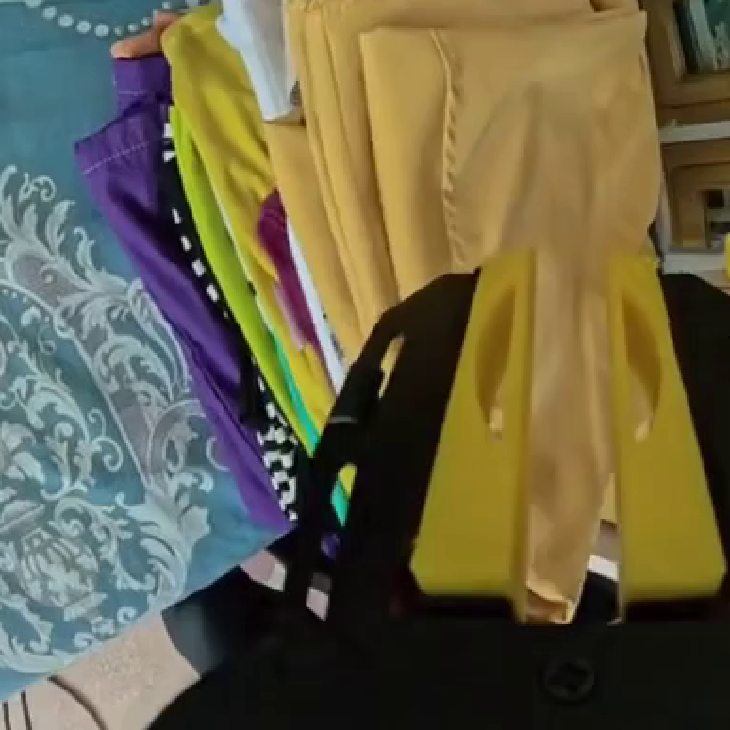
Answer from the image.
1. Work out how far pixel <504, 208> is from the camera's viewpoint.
32.4 cm.
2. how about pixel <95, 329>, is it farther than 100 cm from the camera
No.
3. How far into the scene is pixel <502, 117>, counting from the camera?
30.8 cm.
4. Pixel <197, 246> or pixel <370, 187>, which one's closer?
Pixel <370, 187>.
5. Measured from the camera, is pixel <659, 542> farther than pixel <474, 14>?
No.
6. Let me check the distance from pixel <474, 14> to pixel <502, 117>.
7.4 cm.
